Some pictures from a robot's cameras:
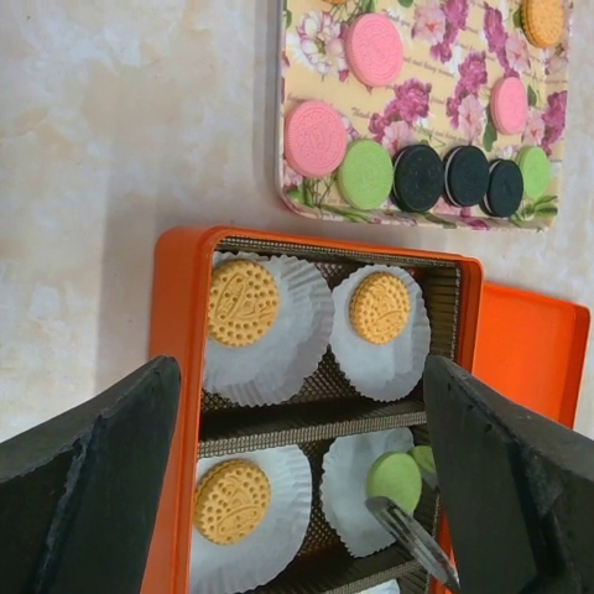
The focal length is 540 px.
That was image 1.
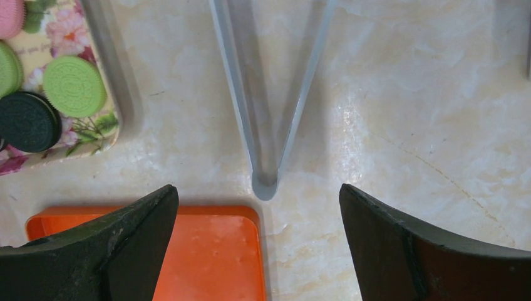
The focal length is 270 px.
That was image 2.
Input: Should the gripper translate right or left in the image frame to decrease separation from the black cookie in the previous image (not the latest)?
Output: right
